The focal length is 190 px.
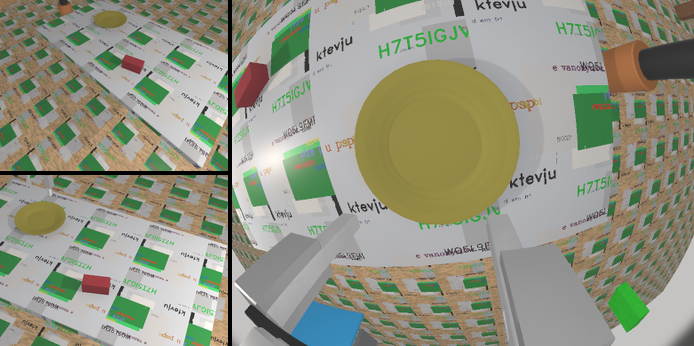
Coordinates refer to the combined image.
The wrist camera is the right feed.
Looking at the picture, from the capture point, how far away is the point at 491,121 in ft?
0.658

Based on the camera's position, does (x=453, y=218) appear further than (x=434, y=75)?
Yes

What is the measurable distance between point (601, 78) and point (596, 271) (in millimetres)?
1786

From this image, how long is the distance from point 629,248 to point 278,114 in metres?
2.309

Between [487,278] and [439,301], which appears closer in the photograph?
[487,278]

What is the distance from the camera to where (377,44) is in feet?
0.581

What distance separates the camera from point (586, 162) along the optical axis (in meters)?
0.228

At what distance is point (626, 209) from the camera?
103.7cm

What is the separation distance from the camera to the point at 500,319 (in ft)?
4.443

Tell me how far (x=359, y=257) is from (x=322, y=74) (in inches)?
11.84

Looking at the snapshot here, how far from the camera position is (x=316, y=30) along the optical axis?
0.159m

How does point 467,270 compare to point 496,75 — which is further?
point 467,270

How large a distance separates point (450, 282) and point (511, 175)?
4.038ft

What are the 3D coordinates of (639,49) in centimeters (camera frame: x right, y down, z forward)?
(28.4, -19.1, 15.3)

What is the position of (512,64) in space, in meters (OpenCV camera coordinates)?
(0.060, -0.128, 0.190)

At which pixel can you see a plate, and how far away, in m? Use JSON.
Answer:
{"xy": [436, 142], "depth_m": 0.213}

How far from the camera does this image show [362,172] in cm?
20.9

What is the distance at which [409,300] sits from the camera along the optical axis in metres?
1.240
